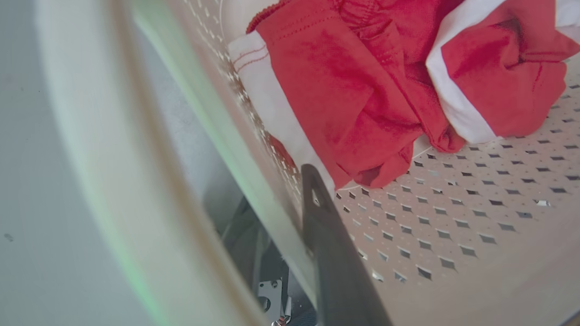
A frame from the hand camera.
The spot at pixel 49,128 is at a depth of 36.0 cm.
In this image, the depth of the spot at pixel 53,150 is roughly 36.8 cm.
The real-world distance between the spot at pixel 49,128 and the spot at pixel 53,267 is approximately 21.3 cm.
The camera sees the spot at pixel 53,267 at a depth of 39.7 cm.
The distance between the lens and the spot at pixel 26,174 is 37.6 cm.
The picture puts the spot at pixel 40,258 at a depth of 39.3 cm.
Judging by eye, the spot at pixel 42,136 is 36.6 cm from the camera.
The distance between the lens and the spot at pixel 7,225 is 38.3 cm.
